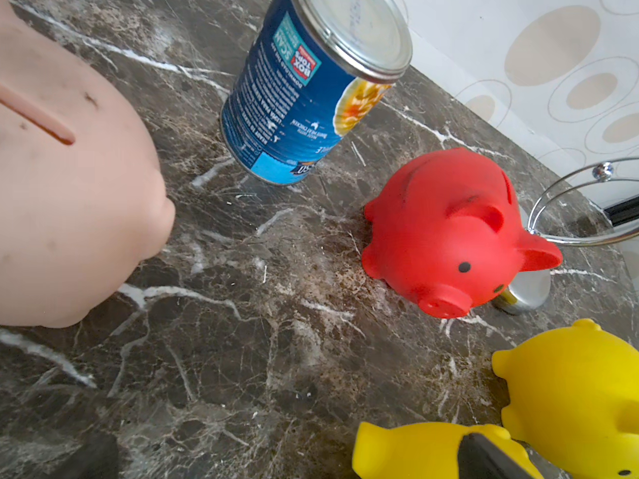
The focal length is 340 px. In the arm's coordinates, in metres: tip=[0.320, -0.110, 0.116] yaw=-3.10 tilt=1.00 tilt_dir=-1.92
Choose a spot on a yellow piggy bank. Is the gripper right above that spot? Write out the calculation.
Yellow piggy bank: at (589, 411)
Spot straight below the gripper: (182, 440)
Error right in the picture ≈ 0.277 m
Error up in the picture ≈ 0.014 m
Picture right, in the arm's axes = (cos(yaw), sin(yaw)) = (cos(-3.10), sin(-3.10)) = (-0.999, -0.042)
Picture up, in the arm's axes = (-sin(yaw), cos(yaw)) = (0.042, -0.999)
Move = error right × picture right + error up × picture up = 0.277 × (-0.999, -0.042) + 0.014 × (0.042, -0.999) = (-0.276, -0.026) m
Target = tip + move = (0.320, -0.110) + (-0.276, -0.026) = (0.044, -0.136) m
Length of the move = √((-0.276)² + (-0.026)²) = 0.277 m
Lined up (within 0.02 m)? 0.277 ≥ 0.02, so no
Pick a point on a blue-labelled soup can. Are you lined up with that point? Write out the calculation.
Blue-labelled soup can: at (331, 48)
Spot straight below the gripper: (182, 440)
Error right in the picture ≈ 0.025 m
Error up in the picture ≈ 0.169 m
Picture right, in the arm's axes = (cos(yaw), sin(yaw)) = (cos(-3.10), sin(-3.10)) = (-0.999, -0.042)
Picture up, in the arm's axes = (-sin(yaw), cos(yaw)) = (0.042, -0.999)
Move = error right × picture right + error up × picture up = 0.025 × (-0.999, -0.042) + 0.169 × (0.042, -0.999) = (-0.018, -0.170) m
Target = tip + move = (0.320, -0.110) + (-0.018, -0.170) = (0.302, -0.280) m
Length of the move = √((-0.018)² + (-0.170)²) = 0.171 m
Lined up (within 0.02 m)? 0.171 ≥ 0.02, so no
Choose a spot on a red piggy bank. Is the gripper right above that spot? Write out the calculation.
Red piggy bank: at (453, 244)
Spot straight below the gripper: (182, 440)
Error right in the picture ≈ 0.135 m
Error up in the picture ≈ 0.103 m
Picture right, in the arm's axes = (cos(yaw), sin(yaw)) = (cos(-3.10), sin(-3.10)) = (-0.999, -0.042)
Picture up, in the arm's axes = (-sin(yaw), cos(yaw)) = (0.042, -0.999)
Move = error right × picture right + error up × picture up = 0.135 × (-0.999, -0.042) + 0.103 × (0.042, -0.999) = (-0.131, -0.109) m
Target = tip + move = (0.320, -0.110) + (-0.131, -0.109) = (0.189, -0.219) m
Length of the move = √((-0.131)² + (-0.109)²) = 0.170 m
Lined up (within 0.02 m)? 0.170 ≥ 0.02, so no
